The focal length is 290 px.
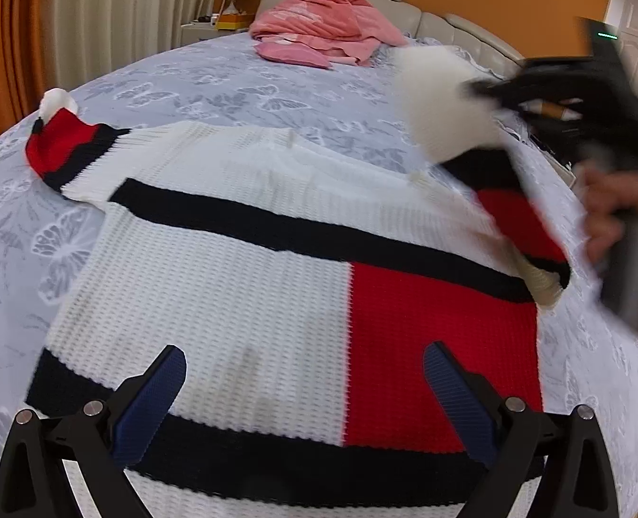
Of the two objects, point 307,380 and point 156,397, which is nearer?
point 156,397

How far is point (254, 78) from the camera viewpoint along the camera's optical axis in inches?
23.00

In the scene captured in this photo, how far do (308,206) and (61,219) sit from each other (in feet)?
0.889

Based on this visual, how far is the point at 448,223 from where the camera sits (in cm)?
37.3

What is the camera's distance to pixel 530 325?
0.876 ft

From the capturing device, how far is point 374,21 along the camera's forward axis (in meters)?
1.030

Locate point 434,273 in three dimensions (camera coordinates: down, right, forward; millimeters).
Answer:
(15, 120, 285)

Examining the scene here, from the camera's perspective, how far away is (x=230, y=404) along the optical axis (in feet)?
0.539

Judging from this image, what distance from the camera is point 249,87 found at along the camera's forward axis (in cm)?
53.1

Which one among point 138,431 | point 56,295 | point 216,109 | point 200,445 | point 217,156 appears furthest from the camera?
point 216,109

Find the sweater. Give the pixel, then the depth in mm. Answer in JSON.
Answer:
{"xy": [218, 283], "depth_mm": 221}

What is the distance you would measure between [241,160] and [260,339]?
227mm

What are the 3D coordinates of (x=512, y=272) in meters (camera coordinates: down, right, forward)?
(0.018, 0.268, 0.340)

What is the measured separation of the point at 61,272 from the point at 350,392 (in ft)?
0.844

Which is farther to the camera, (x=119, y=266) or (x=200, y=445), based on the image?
(x=119, y=266)

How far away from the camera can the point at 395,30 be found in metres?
1.055

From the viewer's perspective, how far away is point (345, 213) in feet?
1.057

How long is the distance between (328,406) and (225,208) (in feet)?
0.662
